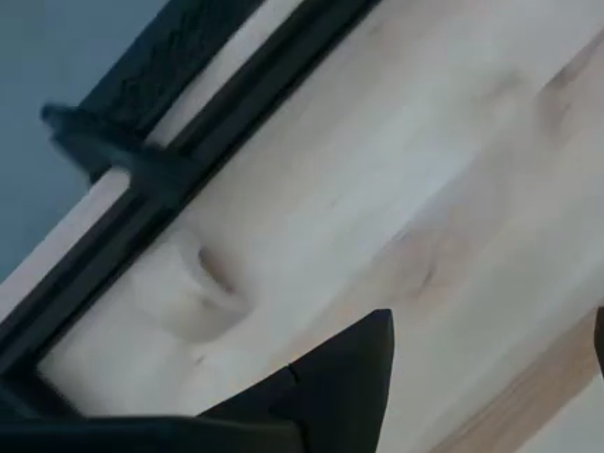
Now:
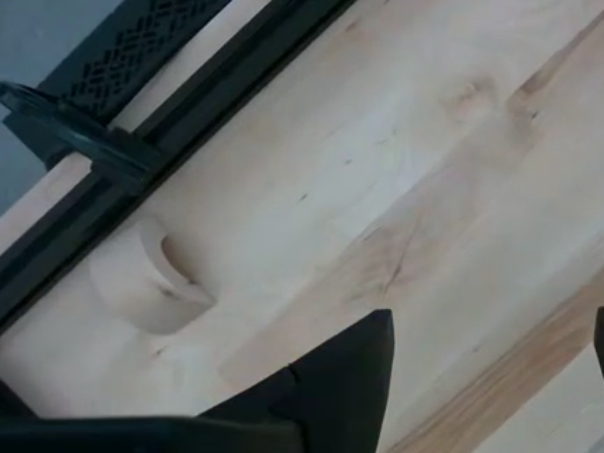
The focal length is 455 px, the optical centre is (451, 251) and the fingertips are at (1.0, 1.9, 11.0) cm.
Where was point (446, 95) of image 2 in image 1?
[472, 95]
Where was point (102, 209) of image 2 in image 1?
[141, 222]
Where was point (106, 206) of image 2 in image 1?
[145, 220]
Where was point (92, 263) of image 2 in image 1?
[134, 276]
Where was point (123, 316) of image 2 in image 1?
[165, 326]
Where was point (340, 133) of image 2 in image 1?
[367, 138]
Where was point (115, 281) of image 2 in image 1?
[156, 292]
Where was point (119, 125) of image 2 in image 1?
[155, 139]
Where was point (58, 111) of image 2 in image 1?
[97, 128]
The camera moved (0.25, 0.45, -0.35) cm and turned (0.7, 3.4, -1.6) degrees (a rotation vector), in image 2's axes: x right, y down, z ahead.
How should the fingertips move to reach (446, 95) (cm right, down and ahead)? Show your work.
In image 1: (472, 95)
Lens distortion: small
With the camera's turn undone = (472, 95) rotated by (-0.7, -3.4, 1.6) degrees = (449, 102)
Disparity in y = 102 − 95 = 7 px, too small to triangulate
Depth by eye ≈ 24.9 cm
Right of the camera = (x − centre x) × depth / focal length = (446 − 451) × 24.9 / 455 = -0.3 cm
Down from the camera = (y − centre y) × depth / focal length = (95 − 251) × 24.9 / 455 = -8.5 cm
From the fingertips = (right, down, depth) − fingertips = (-0.3, -8.5, 24.9) − (1.0, 1.9, 11.0) = (-1.3, -10.4, 13.9) cm
Would closing now pinch that exact spot? no
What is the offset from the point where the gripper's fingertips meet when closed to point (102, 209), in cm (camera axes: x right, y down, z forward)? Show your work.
In image 1: (141, 222)
Lens distortion: small
With the camera's turn undone = (141, 222) rotated by (-0.7, -3.4, 1.6) degrees = (101, 217)
Disparity in y = 217 − 209 = 8 px, too small to triangulate
Depth by eye ≈ 22.9 cm
Right of the camera ≈ -17.8 cm
Down from the camera ≈ -2.2 cm
From the fingertips = (right, down, depth) − fingertips = (-17.8, -2.2, 22.9) − (1.0, 1.9, 11.0) = (-18.8, -4.1, 11.9) cm
Would closing now pinch that exact spot? no
